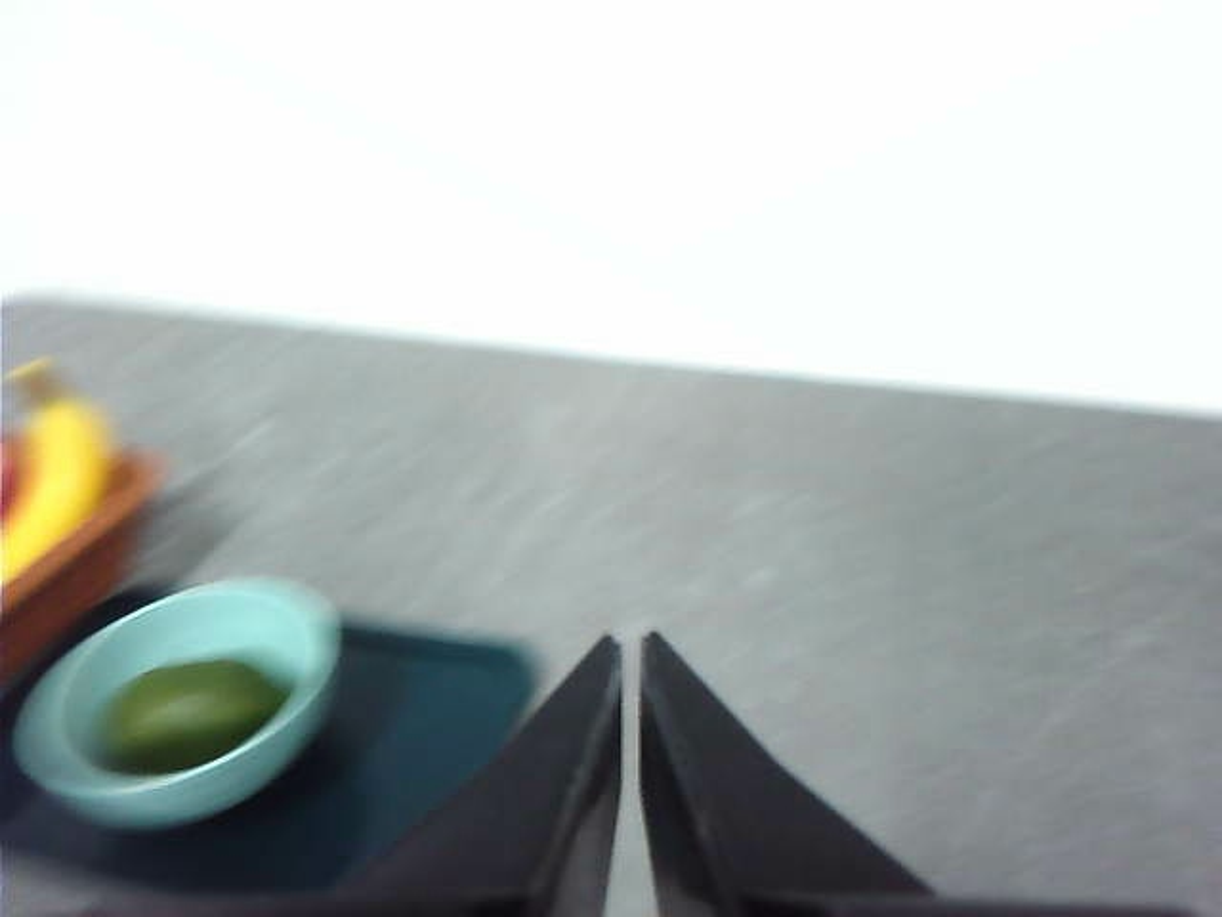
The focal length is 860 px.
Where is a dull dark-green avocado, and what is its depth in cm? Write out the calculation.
Position in the image: (188, 709)
Edges: (97, 731), (288, 700)
Size in the image = √((288 − 97)² + (731 − 700)²) = 193 px
Real size ≈ 8.6 cm
Depth = focal length × real size ÷ size in the image = 860 × 8.6 ÷ 193 = 38.3 cm
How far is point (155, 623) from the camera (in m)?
0.42
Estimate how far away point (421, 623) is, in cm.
49.5
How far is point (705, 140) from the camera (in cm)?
65.2
